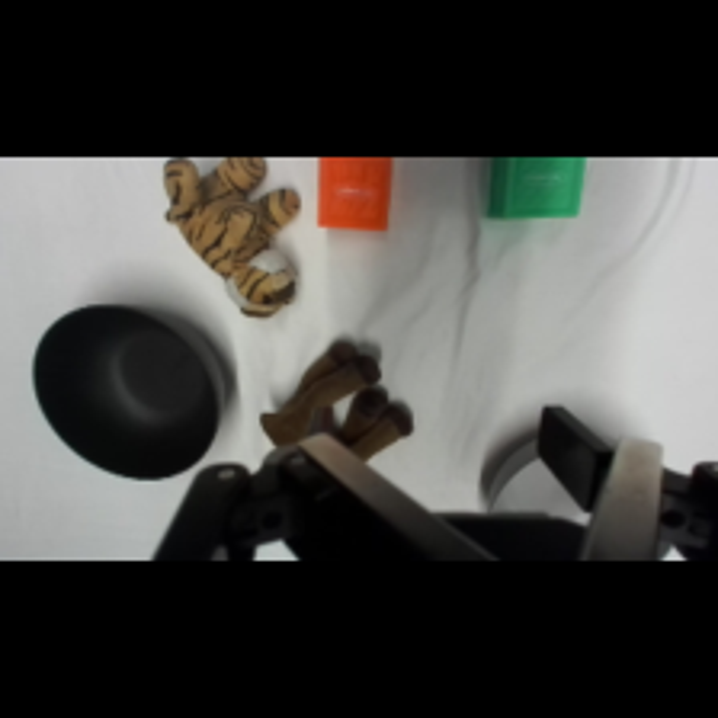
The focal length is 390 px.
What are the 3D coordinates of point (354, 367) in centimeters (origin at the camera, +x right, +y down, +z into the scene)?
(-0.6, 0.3, 36.0)

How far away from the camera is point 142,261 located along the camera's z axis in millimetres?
375

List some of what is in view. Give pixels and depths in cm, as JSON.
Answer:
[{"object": "brown plush animal", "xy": [318, 402], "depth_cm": 37.3}, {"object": "black bowl", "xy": [129, 389], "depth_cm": 42.1}, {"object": "striped tiger toy", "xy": [229, 225], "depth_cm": 30.9}, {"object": "red block", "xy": [354, 193], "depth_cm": 29.4}]

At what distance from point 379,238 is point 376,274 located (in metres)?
0.031

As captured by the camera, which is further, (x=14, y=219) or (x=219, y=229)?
(x=14, y=219)

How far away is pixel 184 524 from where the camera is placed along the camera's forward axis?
8.3 cm

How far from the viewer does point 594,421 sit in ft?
1.278

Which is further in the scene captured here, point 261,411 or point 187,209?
point 261,411

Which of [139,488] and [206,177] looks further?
[139,488]

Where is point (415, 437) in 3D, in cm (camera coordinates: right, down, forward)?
(5.8, 7.8, 41.1)

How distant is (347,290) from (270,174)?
0.395 feet

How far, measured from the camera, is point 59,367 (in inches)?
15.56

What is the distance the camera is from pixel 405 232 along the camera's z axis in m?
0.348

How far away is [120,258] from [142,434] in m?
0.190

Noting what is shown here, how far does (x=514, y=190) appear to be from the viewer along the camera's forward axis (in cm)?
28.6

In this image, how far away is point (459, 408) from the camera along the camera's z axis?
398 millimetres

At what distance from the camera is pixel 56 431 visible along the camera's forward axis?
409mm

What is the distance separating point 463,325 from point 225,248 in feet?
0.730
